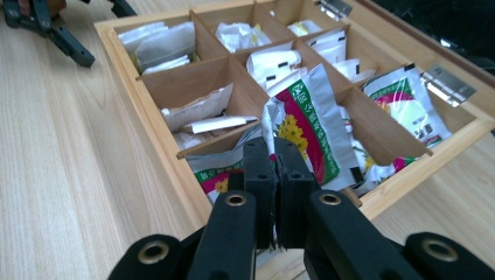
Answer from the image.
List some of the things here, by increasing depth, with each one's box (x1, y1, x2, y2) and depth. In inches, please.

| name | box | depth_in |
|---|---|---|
| white paper packet | [181, 116, 258, 134] | 7.1 |
| white paper packet | [173, 132, 215, 150] | 7.7 |
| white paper packet | [142, 55, 190, 75] | 8.7 |
| white paper packet | [135, 22, 195, 71] | 8.7 |
| wooden compartment box | [96, 0, 495, 223] | 9.5 |
| white paper packet | [307, 29, 347, 47] | 9.6 |
| white paper packet | [312, 38, 347, 64] | 9.7 |
| white paper packet | [250, 24, 271, 48] | 9.9 |
| white paper packet | [332, 58, 360, 80] | 10.1 |

